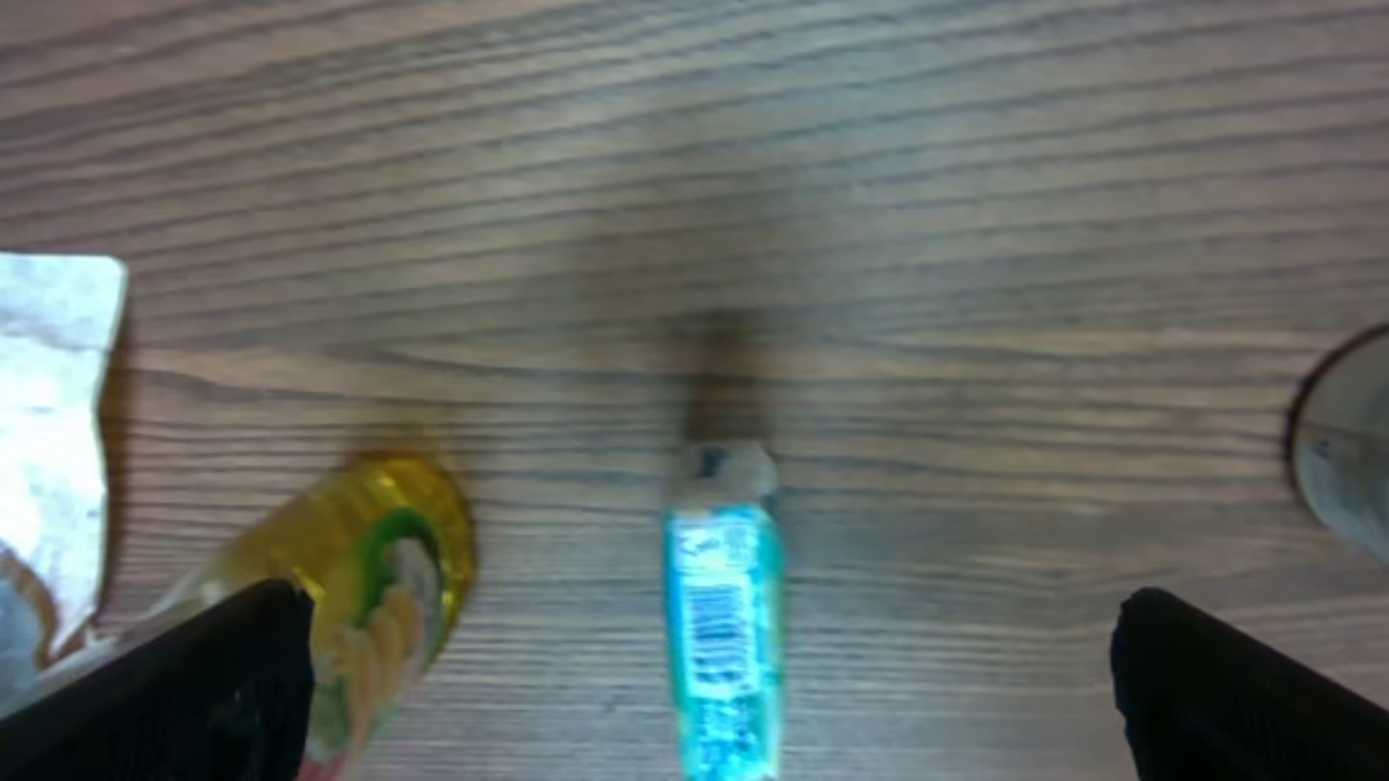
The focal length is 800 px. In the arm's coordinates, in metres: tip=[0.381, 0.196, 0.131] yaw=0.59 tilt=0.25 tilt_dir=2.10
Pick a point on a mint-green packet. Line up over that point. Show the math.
Mint-green packet: pixel (720, 526)
Going straight down, the gripper lands at: (727, 373)
Gap right in the image ≈ -0.002 m
Gap up in the image ≈ -0.023 m
Image right, in the arm's axes = (cos(yaw), sin(yaw)) = (cos(0.59), sin(0.59)) = (0.831, 0.556)
Image up, in the arm's axes = (-sin(yaw), cos(yaw)) = (-0.556, 0.831)
Move = gap right × image right + gap up × image up = -0.002 × (0.831, 0.556) + (-0.023) × (-0.556, 0.831) = (0.011, -0.020) m
New position = tip + move = (0.381, 0.196) + (0.011, -0.020) = (0.392, 0.176) m
Distance to move = √(0.011² + (-0.020)²) = 0.023 m
Already lined up (within 0.02 m)? 0.023 ≥ 0.02, so no
